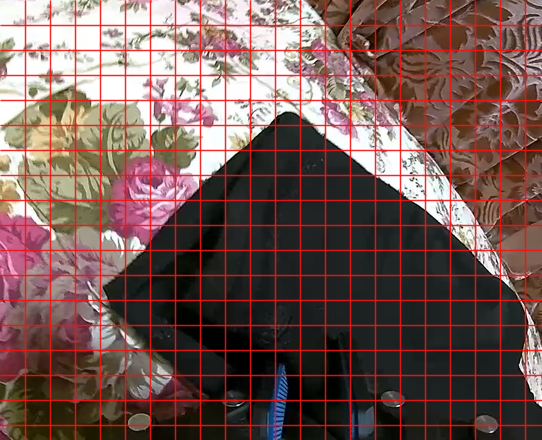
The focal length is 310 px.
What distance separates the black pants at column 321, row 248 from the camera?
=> 0.168 metres
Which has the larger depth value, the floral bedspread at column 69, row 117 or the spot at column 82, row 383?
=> The floral bedspread at column 69, row 117
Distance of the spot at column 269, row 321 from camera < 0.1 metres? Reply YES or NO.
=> NO
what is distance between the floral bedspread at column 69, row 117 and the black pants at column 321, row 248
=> 0.160 metres
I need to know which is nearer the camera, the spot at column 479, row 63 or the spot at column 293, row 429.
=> The spot at column 293, row 429
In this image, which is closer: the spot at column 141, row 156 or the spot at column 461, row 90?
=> The spot at column 141, row 156
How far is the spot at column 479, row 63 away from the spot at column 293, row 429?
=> 0.532 metres
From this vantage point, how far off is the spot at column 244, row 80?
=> 0.266 metres
